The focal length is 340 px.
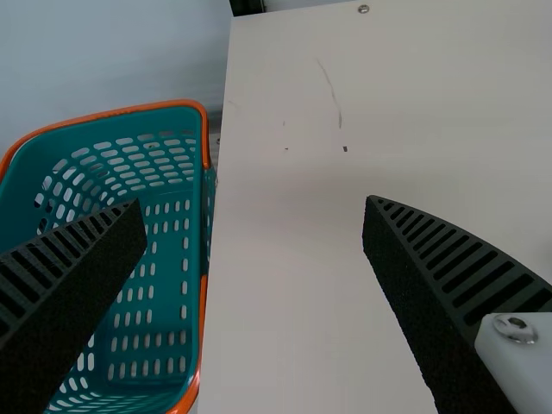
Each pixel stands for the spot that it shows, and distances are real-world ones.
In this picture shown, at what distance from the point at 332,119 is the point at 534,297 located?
296mm

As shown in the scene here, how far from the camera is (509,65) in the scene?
1.139ft

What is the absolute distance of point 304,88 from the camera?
373 mm

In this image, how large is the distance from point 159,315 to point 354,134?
1.295 ft

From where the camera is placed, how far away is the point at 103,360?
495 mm

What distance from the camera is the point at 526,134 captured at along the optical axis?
31.0 centimetres

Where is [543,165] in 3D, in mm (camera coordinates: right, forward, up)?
(237, 295, 33)

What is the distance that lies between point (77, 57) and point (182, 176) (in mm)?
262

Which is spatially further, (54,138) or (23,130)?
(23,130)

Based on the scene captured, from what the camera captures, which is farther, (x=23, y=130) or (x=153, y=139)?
(x=23, y=130)

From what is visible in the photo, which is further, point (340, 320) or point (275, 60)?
point (275, 60)

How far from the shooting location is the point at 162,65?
1.878 ft

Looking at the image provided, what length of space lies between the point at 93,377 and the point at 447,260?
0.543 metres

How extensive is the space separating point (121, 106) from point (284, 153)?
46.5cm

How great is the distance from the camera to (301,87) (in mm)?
374

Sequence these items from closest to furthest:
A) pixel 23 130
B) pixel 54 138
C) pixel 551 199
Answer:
pixel 551 199
pixel 54 138
pixel 23 130

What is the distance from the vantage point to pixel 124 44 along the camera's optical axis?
53.5cm

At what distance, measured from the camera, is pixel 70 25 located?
0.503m

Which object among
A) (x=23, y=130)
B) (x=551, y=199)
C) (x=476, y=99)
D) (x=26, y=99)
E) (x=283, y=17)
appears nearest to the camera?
(x=551, y=199)

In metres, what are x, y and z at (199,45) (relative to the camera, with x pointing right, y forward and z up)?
(-0.123, 0.539, 0.253)

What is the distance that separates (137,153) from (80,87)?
8.45 inches

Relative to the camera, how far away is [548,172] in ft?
0.955

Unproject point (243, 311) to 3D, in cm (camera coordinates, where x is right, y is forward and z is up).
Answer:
(-2.7, 27.8, -9.1)
